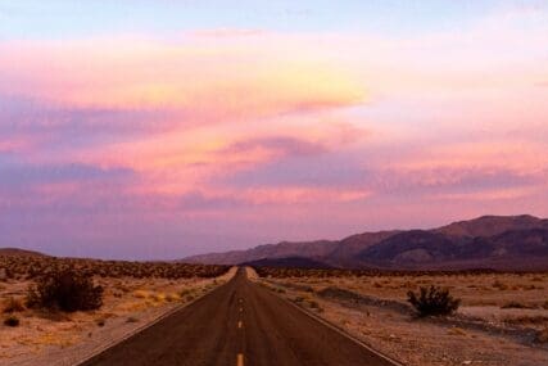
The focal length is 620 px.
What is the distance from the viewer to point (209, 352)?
1616cm

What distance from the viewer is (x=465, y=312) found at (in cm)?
3351

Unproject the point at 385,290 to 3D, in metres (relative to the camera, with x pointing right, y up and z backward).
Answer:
(11.36, -11.40, -63.97)

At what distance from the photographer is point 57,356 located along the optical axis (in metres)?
16.1

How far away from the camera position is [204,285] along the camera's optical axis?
237ft

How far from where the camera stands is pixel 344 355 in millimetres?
16157

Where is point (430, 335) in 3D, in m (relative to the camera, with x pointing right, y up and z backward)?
(5.69, -5.69, -22.62)

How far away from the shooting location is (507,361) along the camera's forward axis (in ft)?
53.2

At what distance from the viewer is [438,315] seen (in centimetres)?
2985

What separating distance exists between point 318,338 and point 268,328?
3554 mm

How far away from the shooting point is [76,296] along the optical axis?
30054mm

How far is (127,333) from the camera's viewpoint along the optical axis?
21071mm

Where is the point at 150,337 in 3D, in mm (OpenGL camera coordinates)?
(-4070, -5119, -19777)
